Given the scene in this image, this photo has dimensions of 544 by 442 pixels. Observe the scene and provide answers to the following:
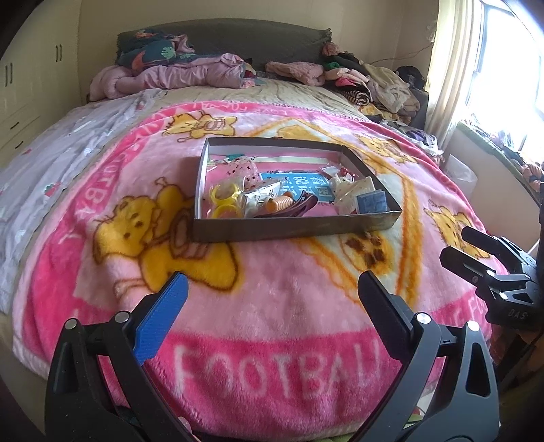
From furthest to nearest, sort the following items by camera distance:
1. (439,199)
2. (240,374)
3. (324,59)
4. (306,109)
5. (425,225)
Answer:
(324,59) > (306,109) > (439,199) > (425,225) > (240,374)

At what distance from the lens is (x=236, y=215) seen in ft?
0.84

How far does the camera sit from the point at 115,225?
0.24 meters

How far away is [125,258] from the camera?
19.4cm

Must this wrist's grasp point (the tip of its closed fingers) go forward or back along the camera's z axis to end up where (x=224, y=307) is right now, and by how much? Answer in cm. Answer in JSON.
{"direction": "forward", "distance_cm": 6.5}

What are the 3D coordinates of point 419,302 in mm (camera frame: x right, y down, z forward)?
(202, 117, 216)

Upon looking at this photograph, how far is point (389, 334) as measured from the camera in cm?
7.0

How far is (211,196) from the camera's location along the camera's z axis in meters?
0.27

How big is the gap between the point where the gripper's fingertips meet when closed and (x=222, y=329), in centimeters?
10.0

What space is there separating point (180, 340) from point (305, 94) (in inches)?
51.51

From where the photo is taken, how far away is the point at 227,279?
0.712 feet

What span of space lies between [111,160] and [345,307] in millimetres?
513

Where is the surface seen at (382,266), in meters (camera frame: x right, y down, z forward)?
(0.155, 0.069, 0.259)

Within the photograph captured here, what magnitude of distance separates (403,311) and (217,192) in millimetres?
253

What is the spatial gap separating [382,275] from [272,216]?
0.17 metres

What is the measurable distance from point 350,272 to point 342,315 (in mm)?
61

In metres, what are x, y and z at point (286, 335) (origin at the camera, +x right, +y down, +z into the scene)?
(0.015, 0.118, 0.184)

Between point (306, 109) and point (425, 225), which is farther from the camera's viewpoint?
point (306, 109)

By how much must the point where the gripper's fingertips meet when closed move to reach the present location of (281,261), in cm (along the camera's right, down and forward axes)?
(1.2, 1.8, 11.2)

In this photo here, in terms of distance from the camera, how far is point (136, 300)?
0.16m

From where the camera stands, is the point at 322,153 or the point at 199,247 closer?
the point at 199,247

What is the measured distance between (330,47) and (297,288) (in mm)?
2180

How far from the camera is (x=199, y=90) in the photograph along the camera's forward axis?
3.216 ft

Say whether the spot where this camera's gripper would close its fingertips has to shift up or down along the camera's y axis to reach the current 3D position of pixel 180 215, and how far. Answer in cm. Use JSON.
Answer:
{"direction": "up", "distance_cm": 3.7}

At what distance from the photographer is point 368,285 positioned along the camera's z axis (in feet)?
0.32

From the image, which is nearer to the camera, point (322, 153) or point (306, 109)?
point (322, 153)

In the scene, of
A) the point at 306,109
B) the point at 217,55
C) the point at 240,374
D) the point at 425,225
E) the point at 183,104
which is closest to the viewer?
the point at 240,374
